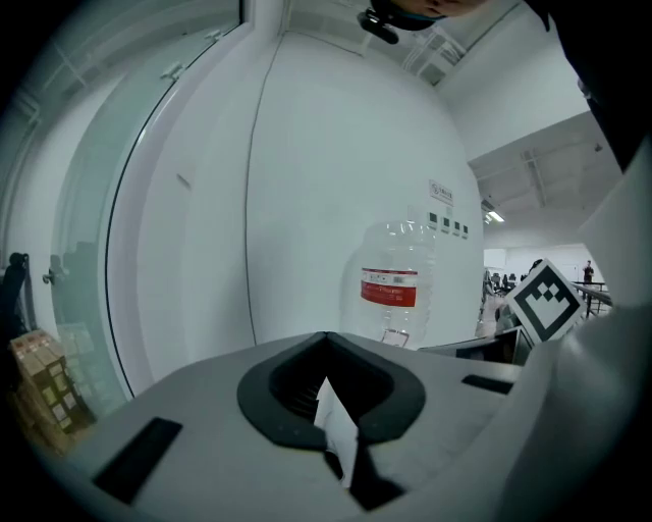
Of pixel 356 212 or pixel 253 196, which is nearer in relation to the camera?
pixel 253 196

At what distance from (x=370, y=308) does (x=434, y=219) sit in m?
0.666

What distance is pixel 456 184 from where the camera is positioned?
0.851m

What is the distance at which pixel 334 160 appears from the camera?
60.2cm

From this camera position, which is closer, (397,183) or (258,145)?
(258,145)

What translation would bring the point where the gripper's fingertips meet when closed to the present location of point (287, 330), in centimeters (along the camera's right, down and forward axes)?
(-14.8, 20.9, 41.6)

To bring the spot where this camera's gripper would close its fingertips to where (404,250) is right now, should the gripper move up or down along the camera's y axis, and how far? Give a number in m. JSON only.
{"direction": "up", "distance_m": 0.080}

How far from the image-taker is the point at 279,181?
539 millimetres

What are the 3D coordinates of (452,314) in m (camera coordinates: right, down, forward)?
(0.815, 0.354, 0.792)

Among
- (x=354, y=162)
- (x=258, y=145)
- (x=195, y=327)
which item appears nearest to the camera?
(x=195, y=327)

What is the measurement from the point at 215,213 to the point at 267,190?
0.208 meters

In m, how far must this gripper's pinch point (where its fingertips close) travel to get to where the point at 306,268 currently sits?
0.453

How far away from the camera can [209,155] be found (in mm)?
458

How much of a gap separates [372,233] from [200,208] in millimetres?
614

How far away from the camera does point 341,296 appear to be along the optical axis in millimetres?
589

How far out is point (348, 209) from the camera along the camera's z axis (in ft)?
2.003

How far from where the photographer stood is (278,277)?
526mm

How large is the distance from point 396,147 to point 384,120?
0.206 meters

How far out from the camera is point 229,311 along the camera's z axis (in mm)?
470

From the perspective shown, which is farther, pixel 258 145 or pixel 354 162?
pixel 354 162

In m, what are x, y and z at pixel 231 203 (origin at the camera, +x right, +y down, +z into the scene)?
(-0.340, -0.203, 0.487)

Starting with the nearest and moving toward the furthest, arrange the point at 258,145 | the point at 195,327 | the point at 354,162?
1. the point at 195,327
2. the point at 258,145
3. the point at 354,162

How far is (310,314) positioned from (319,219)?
1.182 feet

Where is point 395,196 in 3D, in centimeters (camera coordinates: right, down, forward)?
(33.9, -30.8, 68.0)

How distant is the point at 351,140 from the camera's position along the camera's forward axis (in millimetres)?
631

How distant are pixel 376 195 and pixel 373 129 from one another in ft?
1.364

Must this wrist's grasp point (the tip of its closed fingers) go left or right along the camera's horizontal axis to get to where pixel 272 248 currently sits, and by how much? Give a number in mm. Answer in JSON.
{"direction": "left", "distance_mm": 197}
